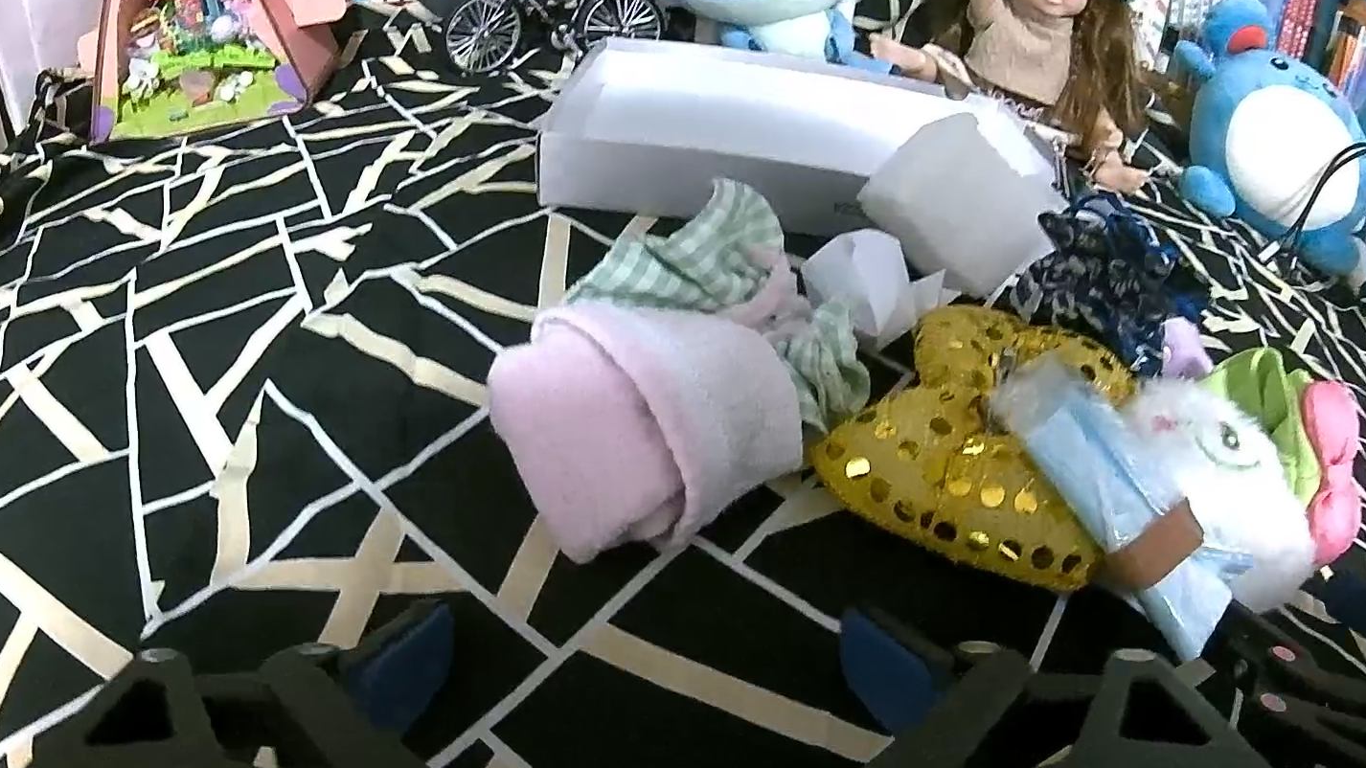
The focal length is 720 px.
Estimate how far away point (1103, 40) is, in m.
0.42
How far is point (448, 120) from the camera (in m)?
0.39
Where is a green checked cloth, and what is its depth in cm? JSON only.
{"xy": [727, 255], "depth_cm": 19.4}
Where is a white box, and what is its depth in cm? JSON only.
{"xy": [785, 142], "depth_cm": 39.2}
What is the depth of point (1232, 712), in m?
0.14
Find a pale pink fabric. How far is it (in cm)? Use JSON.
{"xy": [636, 423], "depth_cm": 15.8}
